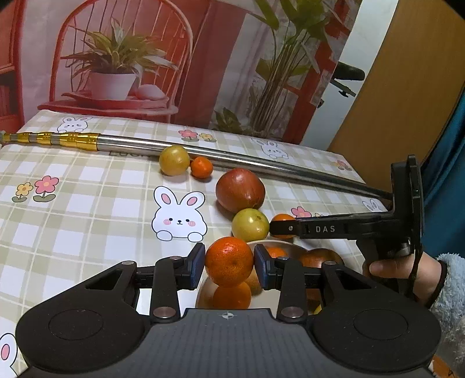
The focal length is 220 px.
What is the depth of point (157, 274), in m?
0.09
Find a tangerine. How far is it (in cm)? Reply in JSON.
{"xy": [228, 257], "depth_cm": 13.7}
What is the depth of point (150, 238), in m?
0.24
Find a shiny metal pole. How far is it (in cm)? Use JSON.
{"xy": [83, 141], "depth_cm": 29.9}
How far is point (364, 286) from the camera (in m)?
0.07
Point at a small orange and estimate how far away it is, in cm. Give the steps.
Position in the image: (200, 166)
Opposite edges: (190, 167), (212, 167)
Span in the image = 212 - 190 = 22 px
Actual span ~ 3.5 cm
Distance from the camera = focal length * actual span / span in the image = 220 * 3.5 / 22 = 35.0 cm
